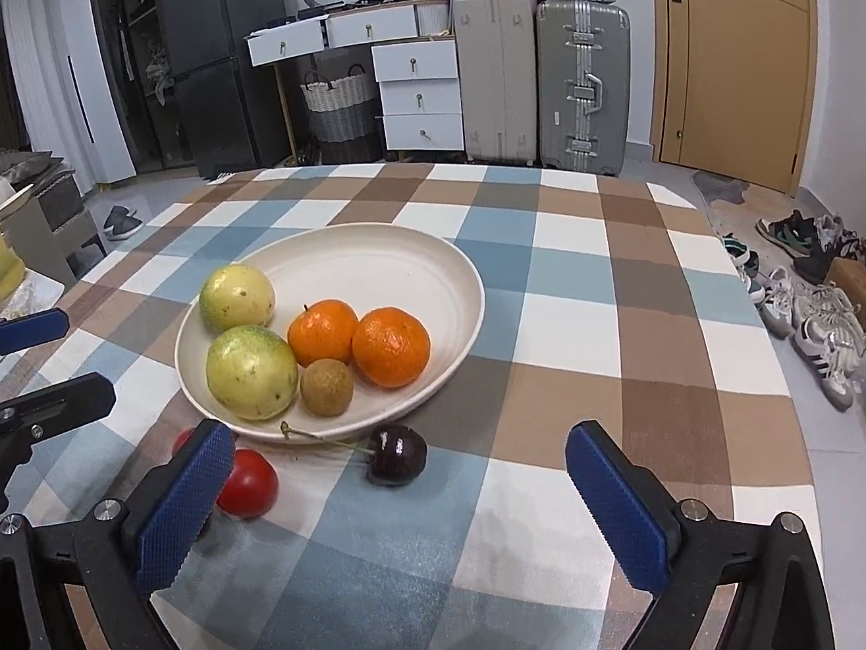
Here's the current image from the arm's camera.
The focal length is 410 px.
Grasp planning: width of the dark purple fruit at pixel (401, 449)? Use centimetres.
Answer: Approximately 2.3 cm.
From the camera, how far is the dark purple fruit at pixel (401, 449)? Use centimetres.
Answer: Approximately 16.8 cm.
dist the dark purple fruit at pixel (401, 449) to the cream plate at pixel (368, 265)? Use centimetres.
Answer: Approximately 16.9 cm.
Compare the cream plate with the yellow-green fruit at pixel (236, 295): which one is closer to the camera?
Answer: The yellow-green fruit.
